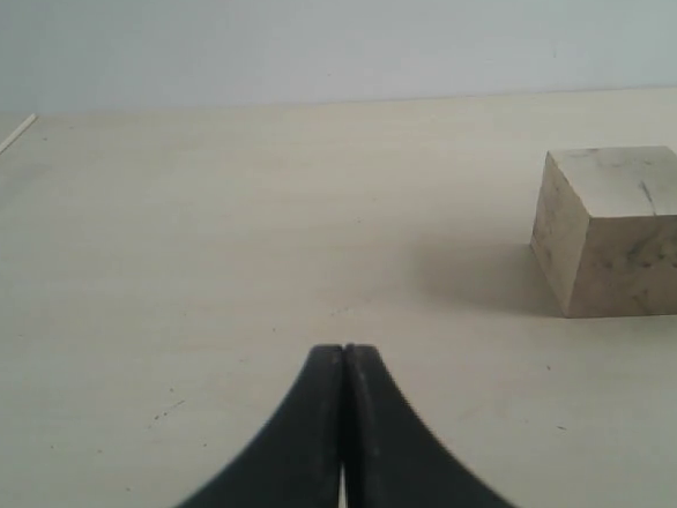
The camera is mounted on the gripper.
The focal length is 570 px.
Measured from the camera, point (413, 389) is 0.321 meters away.
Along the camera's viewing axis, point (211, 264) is 0.431 meters out.
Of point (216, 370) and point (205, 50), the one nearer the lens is point (216, 370).
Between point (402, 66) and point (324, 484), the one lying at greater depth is point (402, 66).
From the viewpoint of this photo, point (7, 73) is 0.659 meters away.
